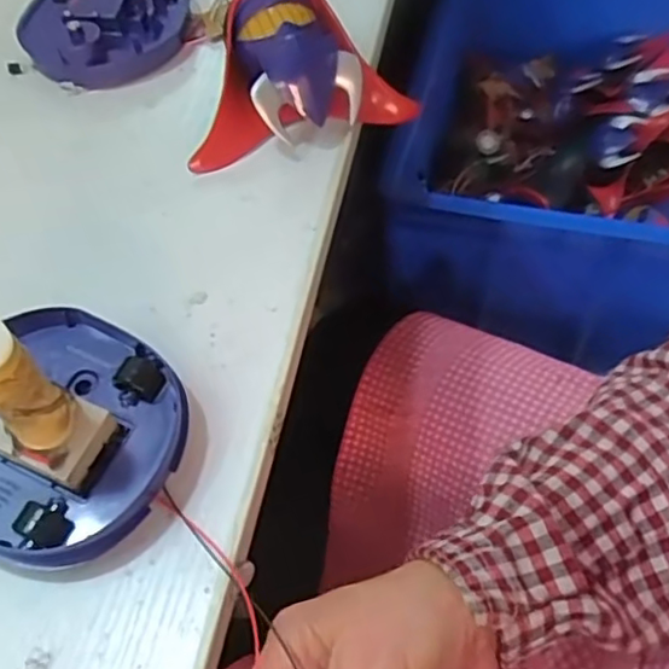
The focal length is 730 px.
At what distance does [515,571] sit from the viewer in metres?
0.28

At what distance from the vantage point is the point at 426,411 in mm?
525

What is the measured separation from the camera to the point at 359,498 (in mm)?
552

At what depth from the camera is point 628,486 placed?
31.0 centimetres

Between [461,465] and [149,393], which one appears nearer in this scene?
[149,393]

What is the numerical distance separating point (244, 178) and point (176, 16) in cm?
14.4

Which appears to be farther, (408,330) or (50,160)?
(408,330)

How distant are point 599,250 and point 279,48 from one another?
33.8cm

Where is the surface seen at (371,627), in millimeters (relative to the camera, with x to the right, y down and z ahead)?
(13, 107, 264)

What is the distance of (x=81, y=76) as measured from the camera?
17.33 inches

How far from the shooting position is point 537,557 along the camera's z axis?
0.28 metres

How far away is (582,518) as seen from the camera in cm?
30.2

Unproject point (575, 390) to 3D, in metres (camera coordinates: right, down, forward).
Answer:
(0.164, 0.038, 0.499)

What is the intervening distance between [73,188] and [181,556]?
0.23 m

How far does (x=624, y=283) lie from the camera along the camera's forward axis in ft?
2.06

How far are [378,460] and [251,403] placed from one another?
23.5 centimetres

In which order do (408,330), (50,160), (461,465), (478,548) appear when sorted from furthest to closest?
(408,330) → (461,465) → (50,160) → (478,548)

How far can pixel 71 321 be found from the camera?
1.064 feet

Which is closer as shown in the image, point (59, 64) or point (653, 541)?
point (653, 541)

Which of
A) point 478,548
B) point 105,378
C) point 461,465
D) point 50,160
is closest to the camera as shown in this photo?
point 478,548

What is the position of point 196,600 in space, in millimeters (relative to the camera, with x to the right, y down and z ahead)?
(-55, 105, 284)

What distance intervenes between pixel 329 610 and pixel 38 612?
0.12 m

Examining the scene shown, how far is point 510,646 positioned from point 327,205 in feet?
0.76
